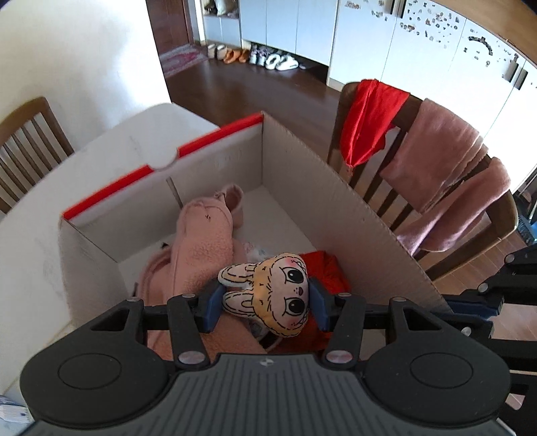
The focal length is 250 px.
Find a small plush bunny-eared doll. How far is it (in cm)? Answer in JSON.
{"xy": [279, 292], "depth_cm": 12.2}
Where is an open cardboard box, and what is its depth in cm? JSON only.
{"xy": [336, 188], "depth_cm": 17.9}
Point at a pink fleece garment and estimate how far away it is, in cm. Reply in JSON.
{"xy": [201, 241], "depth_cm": 17.3}
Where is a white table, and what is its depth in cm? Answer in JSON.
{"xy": [134, 148], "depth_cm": 34.8}
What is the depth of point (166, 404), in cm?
4.1
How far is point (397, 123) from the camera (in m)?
0.431
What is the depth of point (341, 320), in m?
0.078
